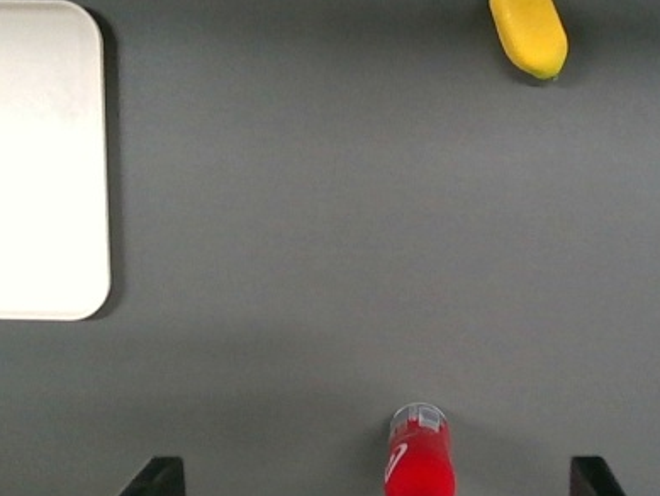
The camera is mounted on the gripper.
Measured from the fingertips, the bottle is 30.9 cm away.
